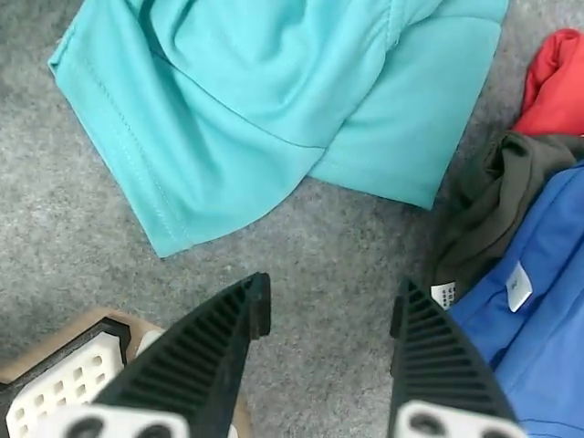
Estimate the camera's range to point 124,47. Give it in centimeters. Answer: Approx. 19.1 cm
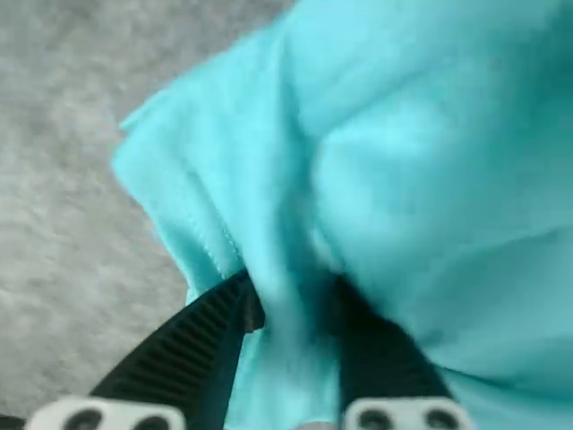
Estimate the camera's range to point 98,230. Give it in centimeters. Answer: Approx. 10.2 cm
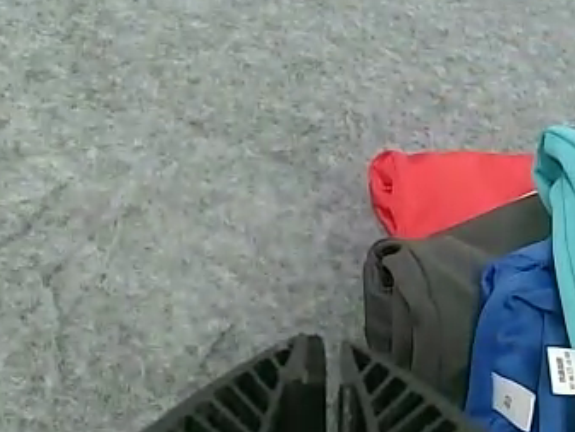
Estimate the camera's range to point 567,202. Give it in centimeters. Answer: Approx. 25.2 cm
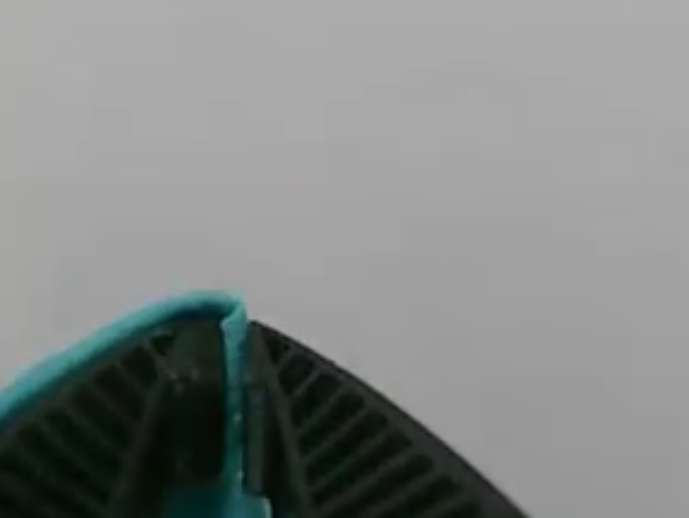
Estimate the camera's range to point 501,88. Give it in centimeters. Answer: Approx. 49.6 cm
